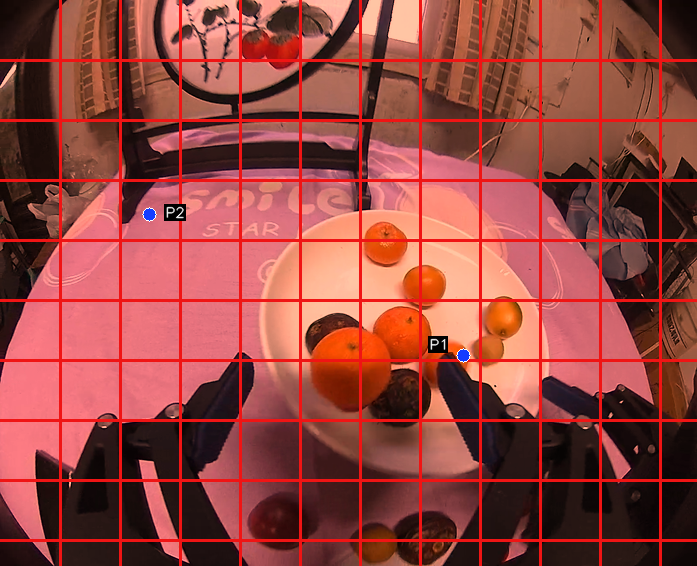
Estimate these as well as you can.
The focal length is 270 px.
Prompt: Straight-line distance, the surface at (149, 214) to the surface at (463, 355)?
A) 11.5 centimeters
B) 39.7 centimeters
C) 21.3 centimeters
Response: B

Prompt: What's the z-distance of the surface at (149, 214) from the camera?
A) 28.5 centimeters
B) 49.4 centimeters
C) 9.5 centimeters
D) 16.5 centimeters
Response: A

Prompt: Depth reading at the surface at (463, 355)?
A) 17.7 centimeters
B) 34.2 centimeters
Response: A

